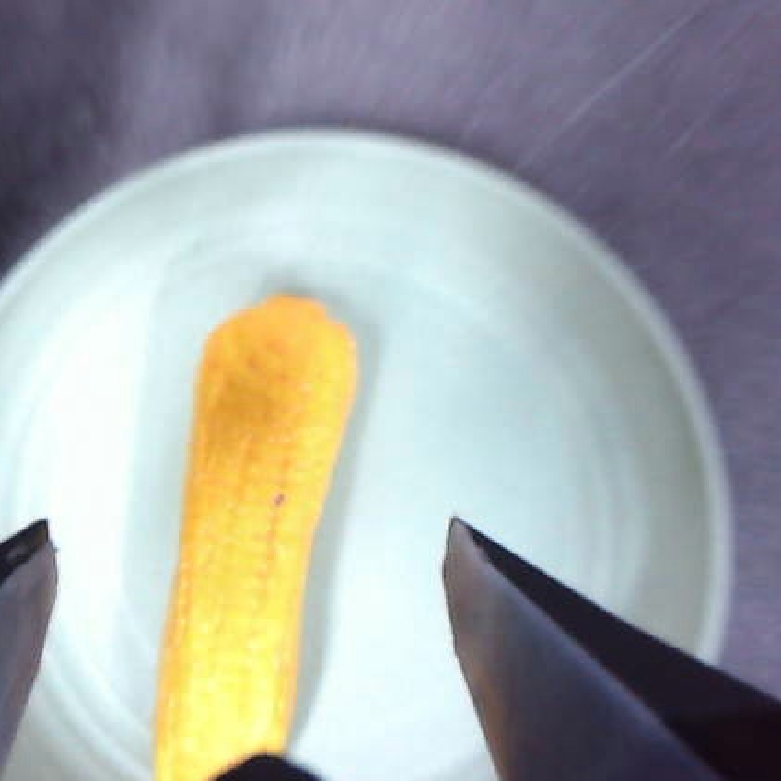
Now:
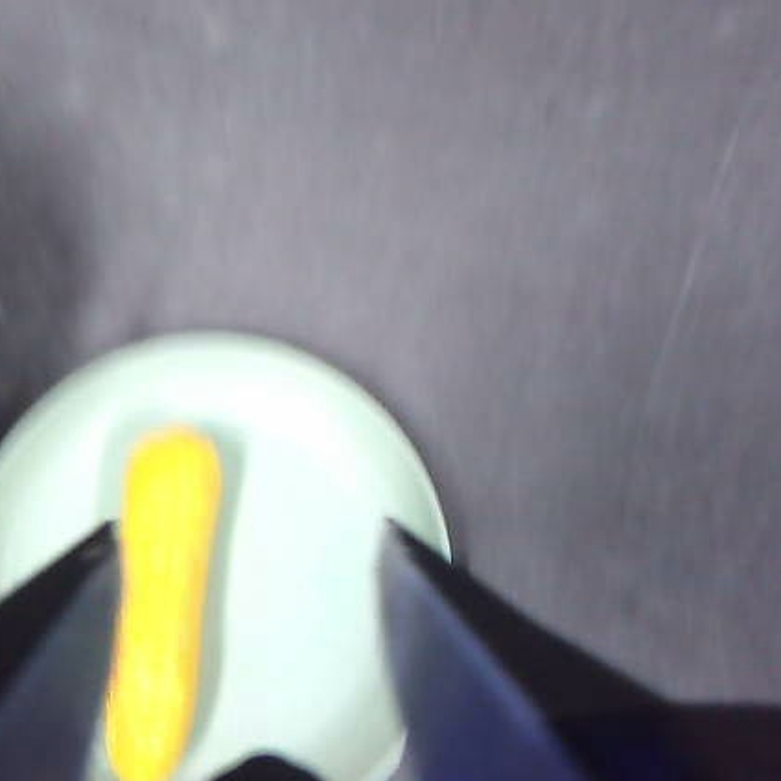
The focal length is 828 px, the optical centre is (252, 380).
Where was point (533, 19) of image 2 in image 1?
out of view
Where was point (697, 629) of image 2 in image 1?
out of view
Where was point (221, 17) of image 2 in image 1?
out of view
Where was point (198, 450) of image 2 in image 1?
[332, 347]
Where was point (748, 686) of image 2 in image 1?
out of view
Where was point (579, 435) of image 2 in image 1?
out of view
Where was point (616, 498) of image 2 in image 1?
out of view
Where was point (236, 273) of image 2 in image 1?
[396, 8]
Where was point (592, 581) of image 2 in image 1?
out of view
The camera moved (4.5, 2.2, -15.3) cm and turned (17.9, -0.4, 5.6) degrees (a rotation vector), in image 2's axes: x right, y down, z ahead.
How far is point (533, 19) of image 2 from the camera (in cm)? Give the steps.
In image 1: out of view, so can't triangulate
Estimated depth ≈ 47.5 cm
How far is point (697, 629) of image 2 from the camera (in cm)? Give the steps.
In image 1: out of view, so can't triangulate
Estimated depth ≈ 34.3 cm
